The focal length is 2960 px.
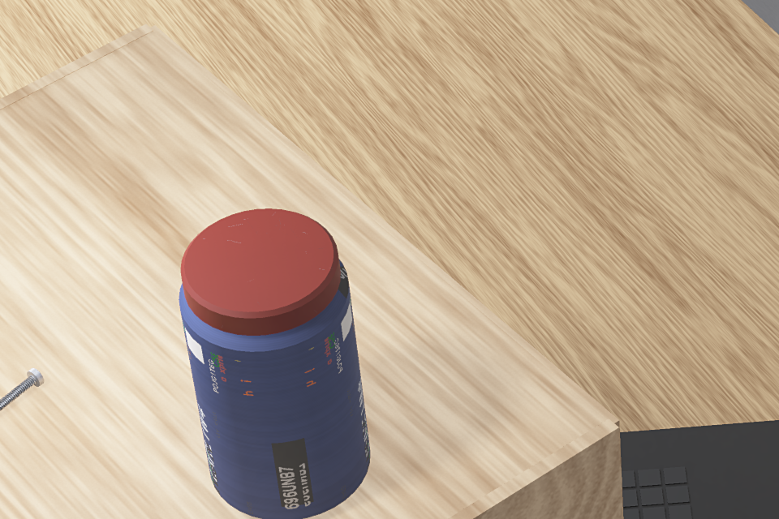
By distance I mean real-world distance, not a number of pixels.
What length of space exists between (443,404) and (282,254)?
15.8 cm

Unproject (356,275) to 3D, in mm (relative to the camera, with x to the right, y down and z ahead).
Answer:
(-17, 8, 1531)

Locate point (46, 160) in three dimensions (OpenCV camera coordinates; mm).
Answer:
(-187, -54, 1617)

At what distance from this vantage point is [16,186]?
1603 millimetres

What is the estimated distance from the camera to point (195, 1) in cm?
267.2

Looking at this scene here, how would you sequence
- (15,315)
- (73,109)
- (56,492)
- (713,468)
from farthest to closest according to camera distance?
1. (713,468)
2. (73,109)
3. (15,315)
4. (56,492)

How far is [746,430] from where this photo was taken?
7.282 ft

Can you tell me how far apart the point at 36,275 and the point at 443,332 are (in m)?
0.221

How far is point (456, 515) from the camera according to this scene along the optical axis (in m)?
1.405

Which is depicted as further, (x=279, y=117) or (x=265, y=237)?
(x=279, y=117)

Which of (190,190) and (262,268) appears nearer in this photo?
(262,268)

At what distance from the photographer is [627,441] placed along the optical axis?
2.221 meters

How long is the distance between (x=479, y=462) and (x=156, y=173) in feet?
0.925

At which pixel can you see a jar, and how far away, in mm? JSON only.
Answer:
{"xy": [274, 363], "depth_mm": 1331}

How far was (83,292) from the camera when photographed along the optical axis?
1.539 metres

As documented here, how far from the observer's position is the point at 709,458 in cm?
220.2

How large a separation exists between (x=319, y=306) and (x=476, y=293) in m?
1.045

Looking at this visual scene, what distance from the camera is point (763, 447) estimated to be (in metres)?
2.206
